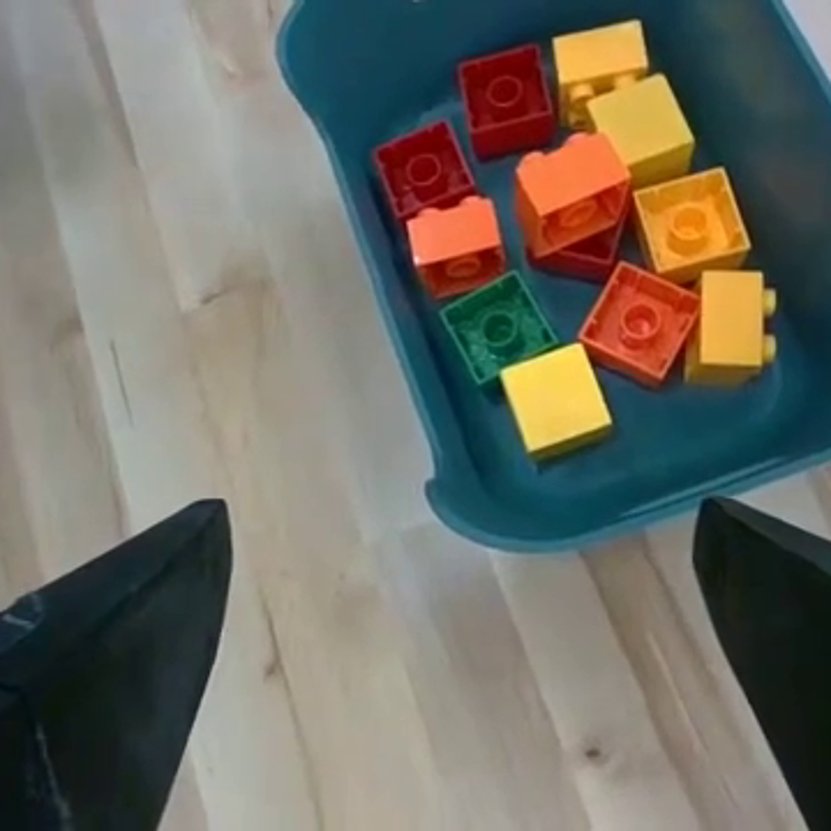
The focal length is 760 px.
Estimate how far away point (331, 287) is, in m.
0.314
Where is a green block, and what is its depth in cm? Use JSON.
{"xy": [497, 326], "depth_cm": 28.0}
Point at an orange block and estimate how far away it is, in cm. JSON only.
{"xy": [575, 176], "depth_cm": 24.1}
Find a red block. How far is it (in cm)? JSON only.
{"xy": [502, 79], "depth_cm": 28.7}
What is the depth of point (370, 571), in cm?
28.6
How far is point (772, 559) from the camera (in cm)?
8.9
